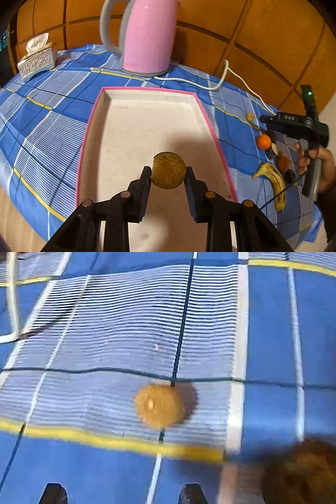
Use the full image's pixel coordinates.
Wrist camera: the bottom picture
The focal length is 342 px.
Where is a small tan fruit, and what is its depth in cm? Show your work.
Position in the image: (158, 405)
Edge pixels: (137, 413), (181, 398)
Size in the image = sqrt((181 - 137)**2 + (413 - 398)**2) = 46 px
Actual size ~ 2.5 cm
Depth = focal length * actual size / size in the image = 342 * 2.5 / 46 = 18.6 cm
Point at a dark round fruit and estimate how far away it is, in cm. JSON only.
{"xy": [307, 491], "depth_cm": 13.1}
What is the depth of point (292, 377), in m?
0.181
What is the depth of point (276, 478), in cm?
14.2
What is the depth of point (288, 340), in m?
0.194
